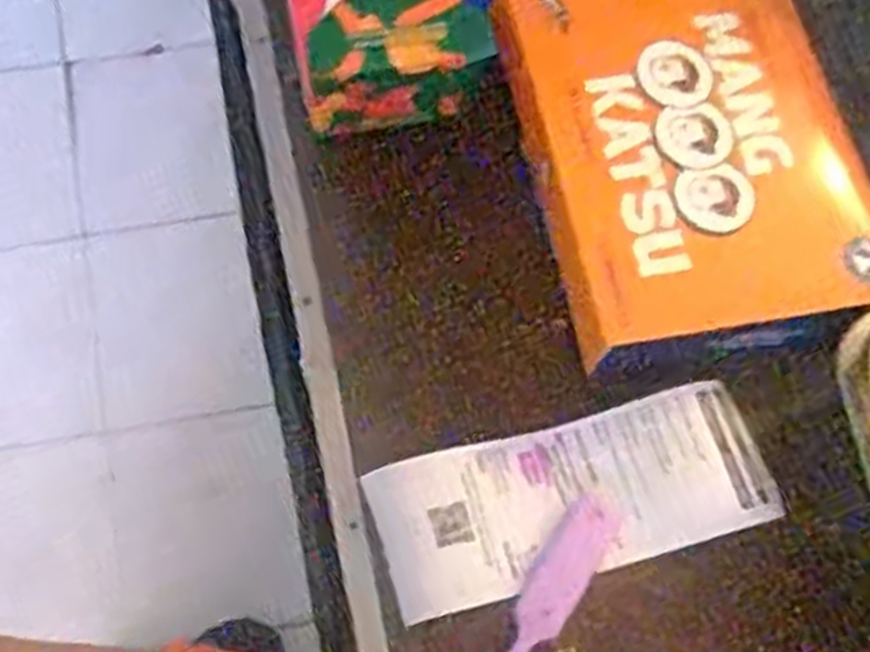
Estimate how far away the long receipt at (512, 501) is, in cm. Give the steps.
Endpoints: (380, 550), (760, 447)
Physical span ≈ 19.8 cm
Span in the image = √((760 − 380)² + (550 − 447)²) = 394 px
Focal length ≈ 1020 px
Distance from the camera = focal length × physical span ÷ span in the image = 1020 × 19.8 ÷ 394 = 51.3 cm
